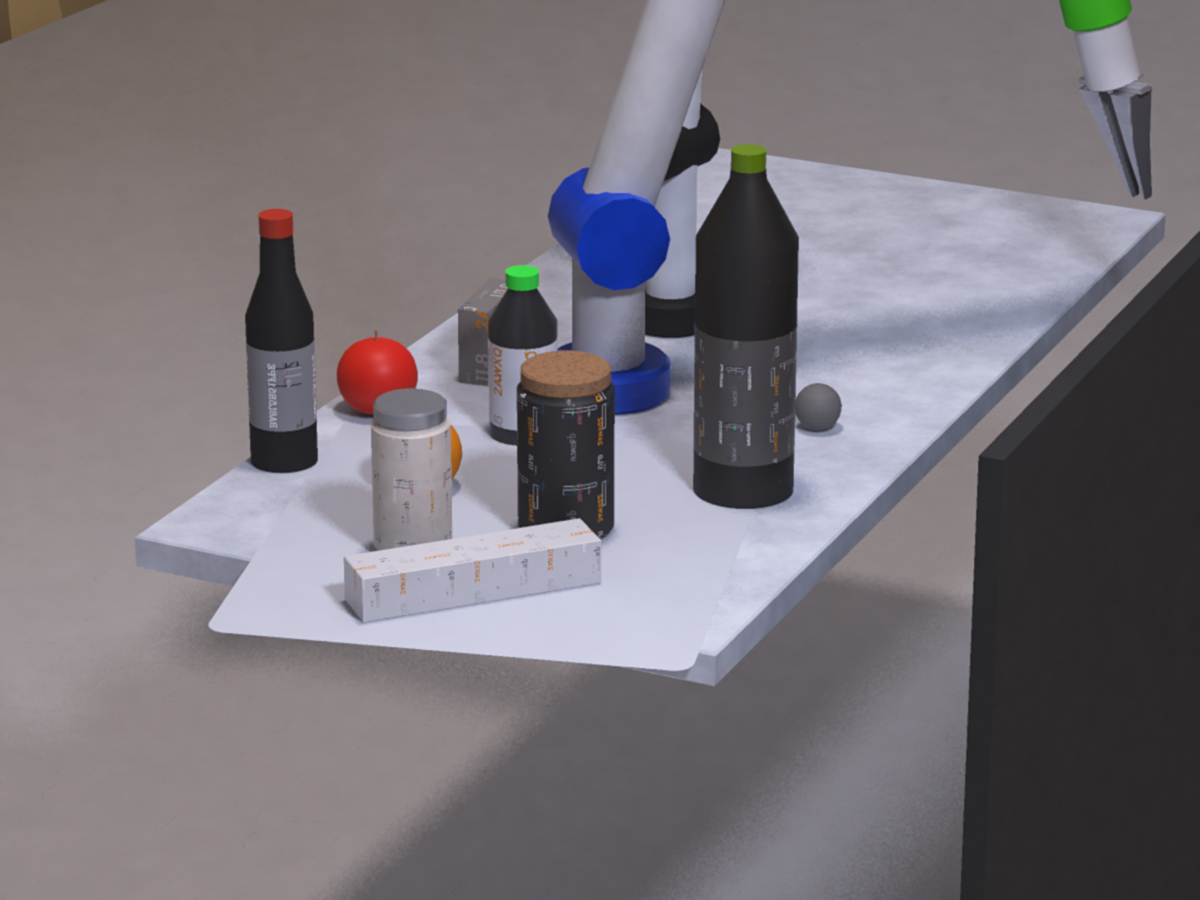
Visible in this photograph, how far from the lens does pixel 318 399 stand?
514.7 centimetres

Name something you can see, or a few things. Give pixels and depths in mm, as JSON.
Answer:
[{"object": "jar", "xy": [411, 469], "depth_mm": 3130}]

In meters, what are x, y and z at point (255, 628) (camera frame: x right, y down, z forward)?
(-0.277, 0.144, 3.051)

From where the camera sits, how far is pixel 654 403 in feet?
11.419

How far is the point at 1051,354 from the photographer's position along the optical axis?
530.1 cm

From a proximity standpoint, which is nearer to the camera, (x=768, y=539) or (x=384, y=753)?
(x=768, y=539)

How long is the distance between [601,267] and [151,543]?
0.495 m

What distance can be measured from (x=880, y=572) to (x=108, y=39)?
8.438ft

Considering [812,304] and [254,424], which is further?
[812,304]

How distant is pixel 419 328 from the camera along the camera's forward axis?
17.703ft

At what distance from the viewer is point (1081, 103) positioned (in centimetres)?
637.1

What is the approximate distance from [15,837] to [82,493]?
0.916m

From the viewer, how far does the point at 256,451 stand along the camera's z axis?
10.981 ft

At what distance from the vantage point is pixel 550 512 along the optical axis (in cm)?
318.3

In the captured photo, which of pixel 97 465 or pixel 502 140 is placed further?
pixel 502 140

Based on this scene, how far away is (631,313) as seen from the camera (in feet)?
11.355

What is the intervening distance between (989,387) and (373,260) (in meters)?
2.244

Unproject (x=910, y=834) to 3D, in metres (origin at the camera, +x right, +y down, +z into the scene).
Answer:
(0.329, 0.407, 4.013)
